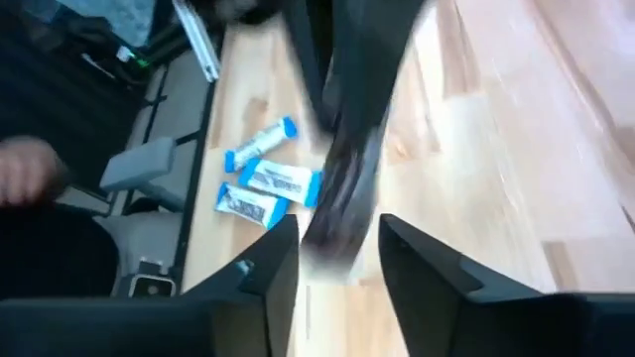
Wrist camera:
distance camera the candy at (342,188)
0.116m.
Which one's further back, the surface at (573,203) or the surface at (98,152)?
The surface at (98,152).
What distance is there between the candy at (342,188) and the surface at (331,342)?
0.164m.
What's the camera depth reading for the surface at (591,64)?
0.221m.
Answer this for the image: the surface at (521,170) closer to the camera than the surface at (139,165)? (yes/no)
Yes.
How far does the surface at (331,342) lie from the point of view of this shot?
0.232m.
